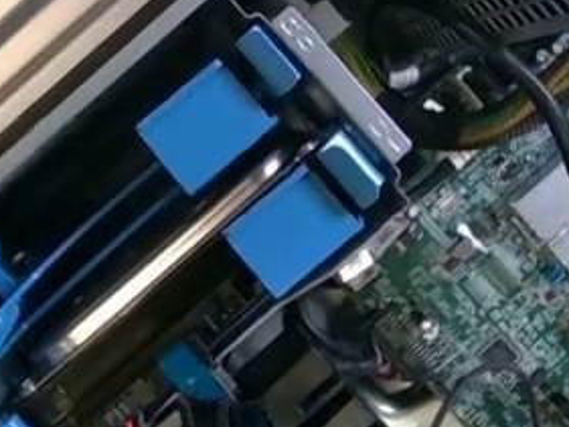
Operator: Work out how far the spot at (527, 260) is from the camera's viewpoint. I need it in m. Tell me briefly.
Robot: The spot at (527, 260) is at a depth of 0.346 m.
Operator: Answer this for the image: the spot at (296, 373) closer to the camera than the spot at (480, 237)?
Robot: yes
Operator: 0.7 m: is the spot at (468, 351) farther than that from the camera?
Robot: no
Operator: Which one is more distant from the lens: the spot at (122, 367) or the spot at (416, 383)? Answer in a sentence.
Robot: Of the spot at (122, 367) and the spot at (416, 383), the camera is farther from the spot at (416, 383).
